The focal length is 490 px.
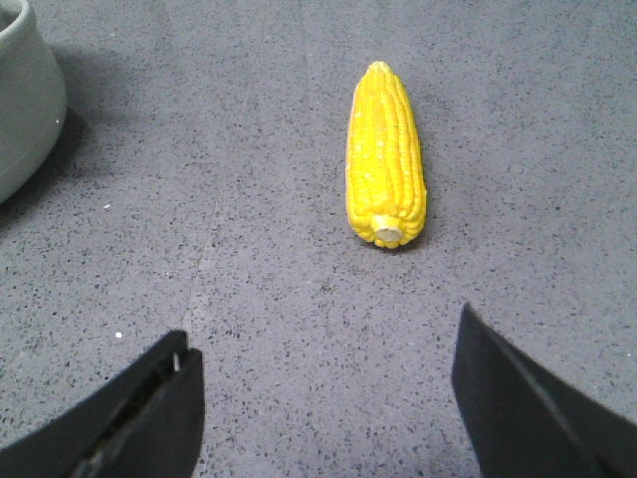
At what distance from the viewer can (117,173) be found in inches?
14.85

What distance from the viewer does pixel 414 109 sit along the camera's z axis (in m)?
0.41

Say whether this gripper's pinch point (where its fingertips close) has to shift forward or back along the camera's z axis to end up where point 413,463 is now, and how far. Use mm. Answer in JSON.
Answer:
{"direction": "forward", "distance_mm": 126}

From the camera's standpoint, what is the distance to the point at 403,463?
0.24 m

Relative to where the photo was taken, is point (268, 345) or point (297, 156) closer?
point (268, 345)

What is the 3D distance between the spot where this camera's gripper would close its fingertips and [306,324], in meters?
0.18

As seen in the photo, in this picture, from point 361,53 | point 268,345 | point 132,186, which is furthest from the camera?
point 361,53

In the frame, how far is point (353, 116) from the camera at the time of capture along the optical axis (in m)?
0.35

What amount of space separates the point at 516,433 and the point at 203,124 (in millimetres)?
370

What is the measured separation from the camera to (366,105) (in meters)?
0.35

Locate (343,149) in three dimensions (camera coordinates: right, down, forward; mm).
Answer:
(22, -61, 385)

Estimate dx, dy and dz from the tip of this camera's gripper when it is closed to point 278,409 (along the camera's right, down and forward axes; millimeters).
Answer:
(-23, 65, 144)

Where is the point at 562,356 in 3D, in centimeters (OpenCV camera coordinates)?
(13.6, 7.1, 27.3)

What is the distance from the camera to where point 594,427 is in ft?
0.23

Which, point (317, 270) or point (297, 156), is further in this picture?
point (297, 156)

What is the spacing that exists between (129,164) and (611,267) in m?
0.34

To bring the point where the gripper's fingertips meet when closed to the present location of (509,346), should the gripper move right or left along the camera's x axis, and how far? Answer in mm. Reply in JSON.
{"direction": "right", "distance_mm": 36}

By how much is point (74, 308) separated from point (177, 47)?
0.29 metres

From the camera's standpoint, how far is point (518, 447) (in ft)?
0.27

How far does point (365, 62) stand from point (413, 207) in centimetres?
21.6

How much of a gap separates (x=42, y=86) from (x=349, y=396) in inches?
11.75

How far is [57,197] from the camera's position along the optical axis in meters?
0.36

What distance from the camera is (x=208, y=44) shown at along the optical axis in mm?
487

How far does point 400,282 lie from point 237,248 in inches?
4.33

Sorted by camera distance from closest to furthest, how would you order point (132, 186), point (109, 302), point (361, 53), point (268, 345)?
1. point (268, 345)
2. point (109, 302)
3. point (132, 186)
4. point (361, 53)

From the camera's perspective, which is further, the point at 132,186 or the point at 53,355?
the point at 132,186

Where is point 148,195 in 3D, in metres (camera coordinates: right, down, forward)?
(-0.123, -0.023, 0.362)
